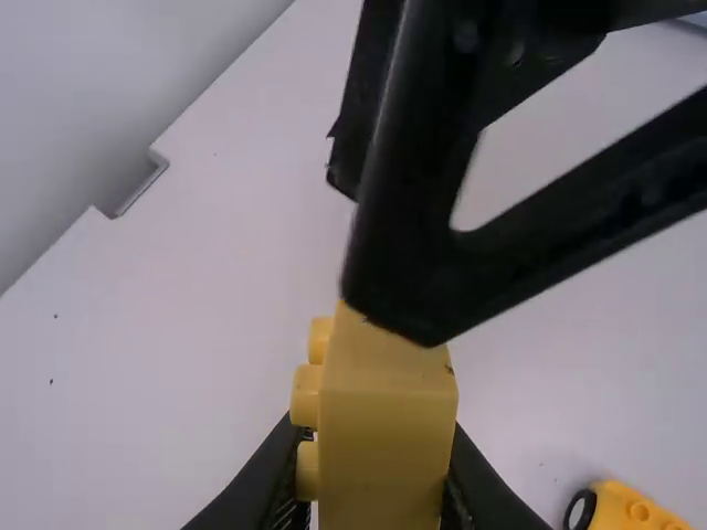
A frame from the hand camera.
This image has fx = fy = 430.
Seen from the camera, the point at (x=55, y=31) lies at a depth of 0.29 meters.
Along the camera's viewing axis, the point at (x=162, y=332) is 0.30 meters out.
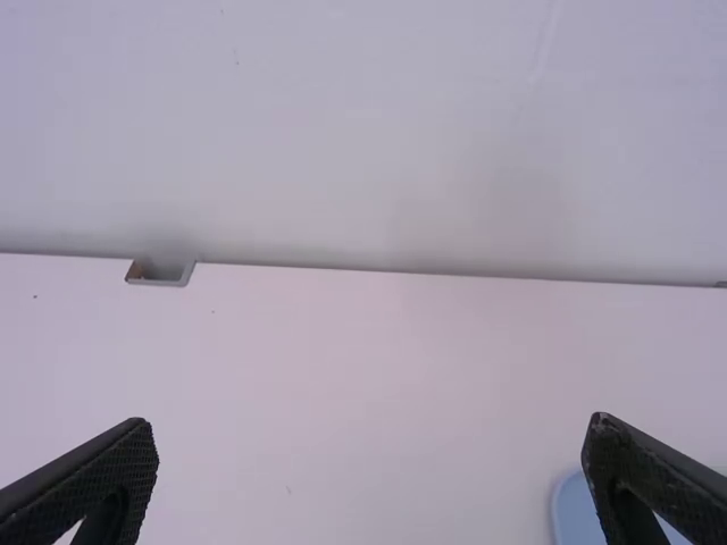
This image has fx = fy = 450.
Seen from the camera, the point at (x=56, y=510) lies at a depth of 0.07 meters.
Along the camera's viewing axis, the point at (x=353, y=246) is 0.45 meters out.
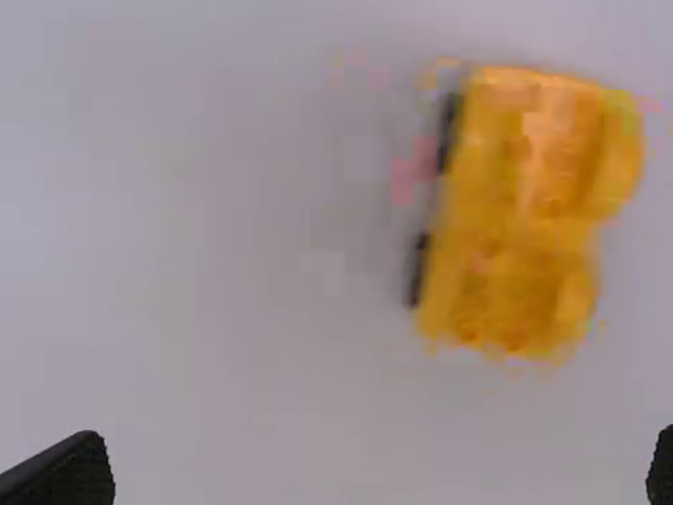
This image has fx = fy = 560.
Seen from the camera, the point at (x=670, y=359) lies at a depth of 0.20 meters.
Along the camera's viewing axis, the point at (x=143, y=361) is 0.22 meters out.
